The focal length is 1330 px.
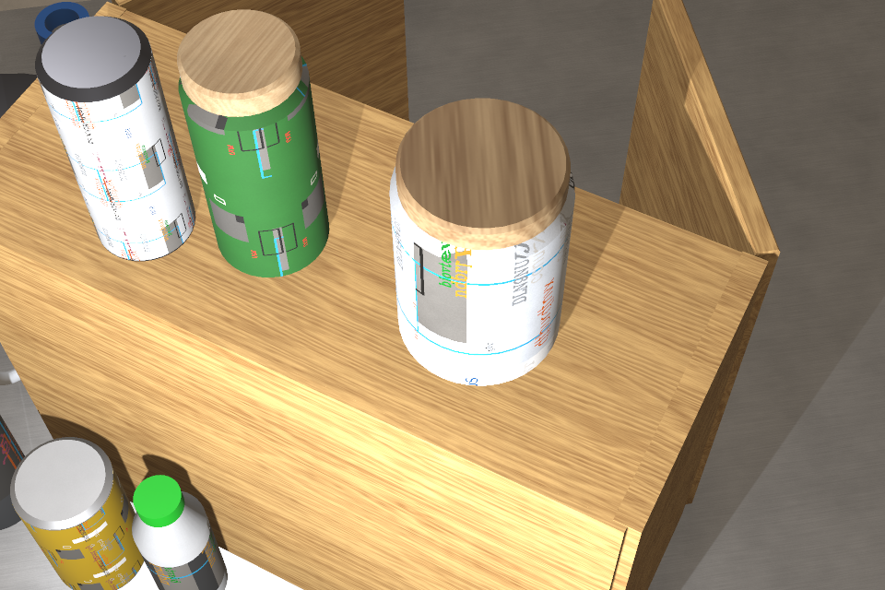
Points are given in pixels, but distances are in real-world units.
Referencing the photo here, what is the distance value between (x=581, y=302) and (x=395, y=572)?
23.3cm

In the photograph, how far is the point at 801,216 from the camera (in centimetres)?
112.3

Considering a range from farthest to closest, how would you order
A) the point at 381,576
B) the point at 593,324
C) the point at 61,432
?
the point at 61,432, the point at 381,576, the point at 593,324

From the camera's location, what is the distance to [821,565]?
952mm

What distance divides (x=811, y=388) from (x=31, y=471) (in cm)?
57.8

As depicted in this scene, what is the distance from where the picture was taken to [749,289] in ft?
2.28

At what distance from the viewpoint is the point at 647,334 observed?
68.1cm

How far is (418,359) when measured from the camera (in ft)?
2.17

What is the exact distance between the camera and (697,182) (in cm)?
79.2

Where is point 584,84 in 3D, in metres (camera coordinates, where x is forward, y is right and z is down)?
(1.206, 0.129, -0.191)

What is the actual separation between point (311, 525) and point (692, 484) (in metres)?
0.29

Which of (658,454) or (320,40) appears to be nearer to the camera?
(658,454)

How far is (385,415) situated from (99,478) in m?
0.29

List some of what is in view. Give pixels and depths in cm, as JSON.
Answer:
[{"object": "jar", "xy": [254, 140], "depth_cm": 60.4}]

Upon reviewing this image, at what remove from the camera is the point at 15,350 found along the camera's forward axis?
0.84 m

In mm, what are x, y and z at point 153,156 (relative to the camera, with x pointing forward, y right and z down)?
(646, -140, -67)

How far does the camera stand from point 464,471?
0.66 m
